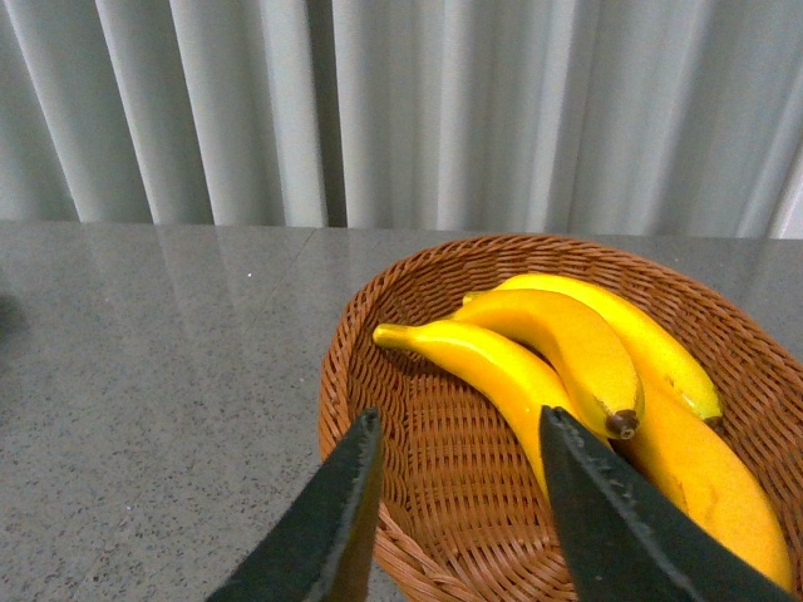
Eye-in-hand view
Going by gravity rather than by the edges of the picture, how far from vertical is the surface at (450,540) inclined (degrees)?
88 deg.
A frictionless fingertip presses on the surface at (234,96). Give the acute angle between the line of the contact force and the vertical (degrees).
87 deg.
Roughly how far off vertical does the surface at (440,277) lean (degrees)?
14 deg.
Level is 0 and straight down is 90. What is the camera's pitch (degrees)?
29 deg.
